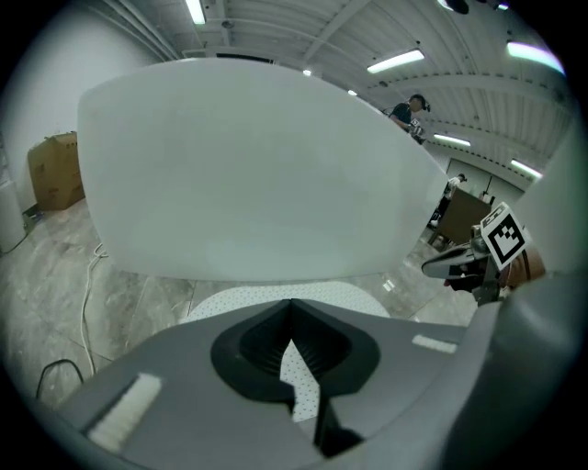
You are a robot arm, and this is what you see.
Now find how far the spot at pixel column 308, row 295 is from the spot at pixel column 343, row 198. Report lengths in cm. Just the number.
36.7
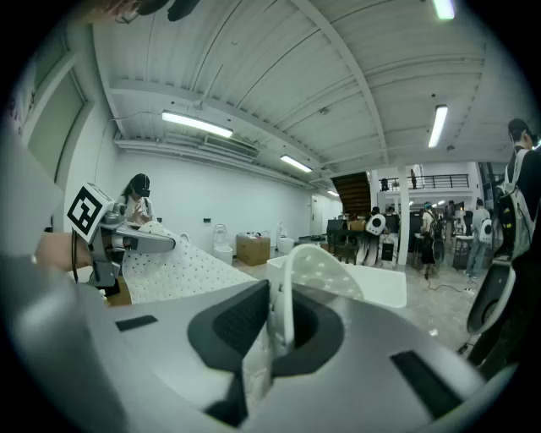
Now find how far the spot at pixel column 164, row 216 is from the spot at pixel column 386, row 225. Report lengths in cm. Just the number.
578.7
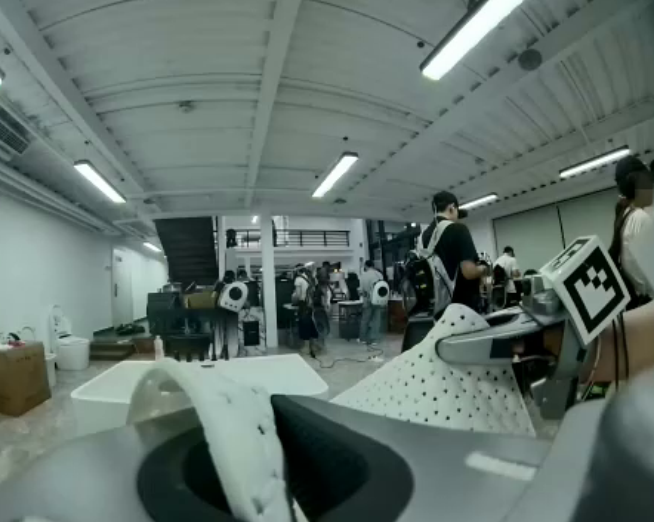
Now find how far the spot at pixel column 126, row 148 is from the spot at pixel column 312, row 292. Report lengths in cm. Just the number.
348.4
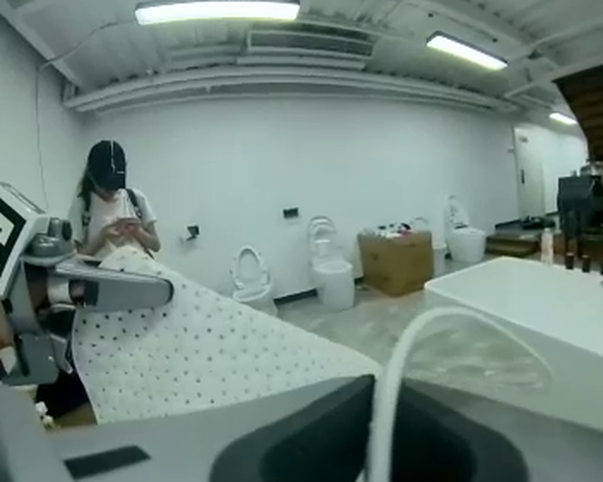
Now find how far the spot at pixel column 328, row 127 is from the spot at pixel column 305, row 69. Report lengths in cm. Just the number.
81.5
